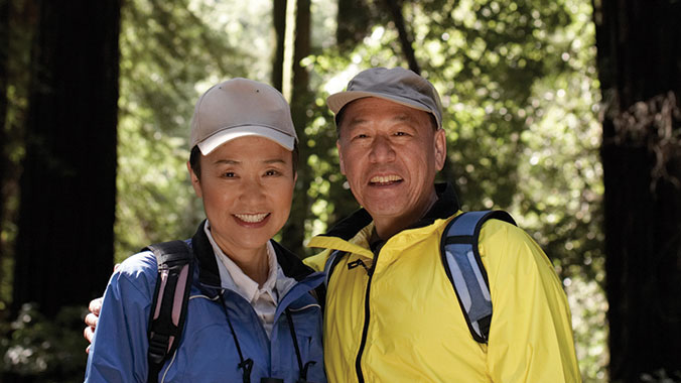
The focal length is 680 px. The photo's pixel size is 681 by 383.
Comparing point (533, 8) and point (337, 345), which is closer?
point (337, 345)

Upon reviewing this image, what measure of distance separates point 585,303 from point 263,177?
23.3 feet

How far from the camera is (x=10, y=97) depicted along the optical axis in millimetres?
7895

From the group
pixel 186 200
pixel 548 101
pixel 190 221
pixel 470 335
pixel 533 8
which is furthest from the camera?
pixel 186 200

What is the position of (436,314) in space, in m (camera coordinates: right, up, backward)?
(0.34, -0.44, -2.44)

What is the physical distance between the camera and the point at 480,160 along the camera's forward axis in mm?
6898

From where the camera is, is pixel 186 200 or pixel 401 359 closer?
pixel 401 359

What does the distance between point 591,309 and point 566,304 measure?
21.9 feet

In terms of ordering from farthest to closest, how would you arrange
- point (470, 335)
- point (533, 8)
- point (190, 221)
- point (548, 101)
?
point (190, 221)
point (548, 101)
point (533, 8)
point (470, 335)

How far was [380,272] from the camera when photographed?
2.70 m

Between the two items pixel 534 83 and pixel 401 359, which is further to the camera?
pixel 534 83

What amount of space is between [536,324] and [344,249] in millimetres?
884

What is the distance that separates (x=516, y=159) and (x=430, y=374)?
6356mm

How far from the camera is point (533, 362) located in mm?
2223

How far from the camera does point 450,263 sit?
2432mm

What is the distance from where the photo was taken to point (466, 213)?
262cm

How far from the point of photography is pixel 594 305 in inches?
334

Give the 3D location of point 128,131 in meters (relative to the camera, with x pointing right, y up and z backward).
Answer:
(-3.78, 1.07, -12.20)

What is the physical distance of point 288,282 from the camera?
2766 millimetres

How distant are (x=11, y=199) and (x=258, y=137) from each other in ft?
28.3

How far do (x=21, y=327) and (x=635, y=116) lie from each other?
17.6 ft

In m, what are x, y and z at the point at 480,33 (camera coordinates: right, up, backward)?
(1.39, 1.57, -6.82)

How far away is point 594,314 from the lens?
8055mm
